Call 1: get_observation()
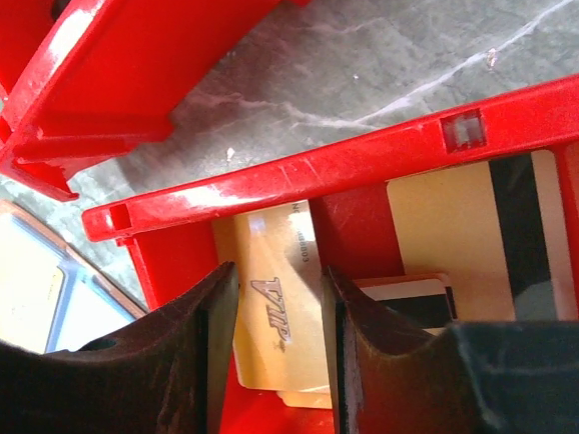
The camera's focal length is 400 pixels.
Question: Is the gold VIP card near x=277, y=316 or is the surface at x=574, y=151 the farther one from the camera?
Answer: The gold VIP card near x=277, y=316 is the more distant one.

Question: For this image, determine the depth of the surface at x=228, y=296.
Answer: Approximately 132 mm.

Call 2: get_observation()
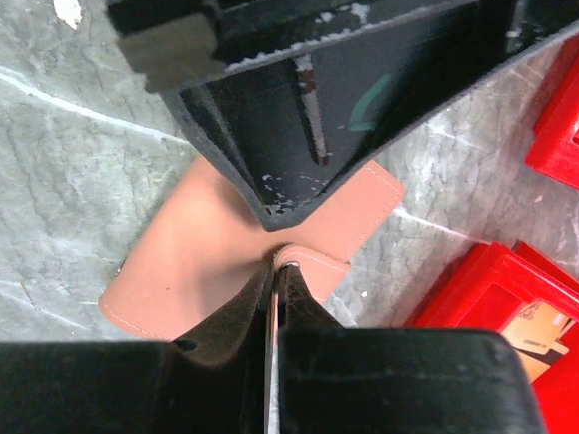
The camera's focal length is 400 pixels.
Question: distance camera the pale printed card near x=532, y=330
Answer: Looks like 254 mm.

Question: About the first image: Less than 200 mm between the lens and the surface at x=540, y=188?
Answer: Yes.

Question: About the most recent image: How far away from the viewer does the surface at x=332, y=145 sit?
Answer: 100 mm from the camera.

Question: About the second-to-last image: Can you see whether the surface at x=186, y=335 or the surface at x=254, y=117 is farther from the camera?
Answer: The farther one is the surface at x=254, y=117.

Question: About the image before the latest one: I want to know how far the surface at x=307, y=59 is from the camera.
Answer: Around 159 mm.

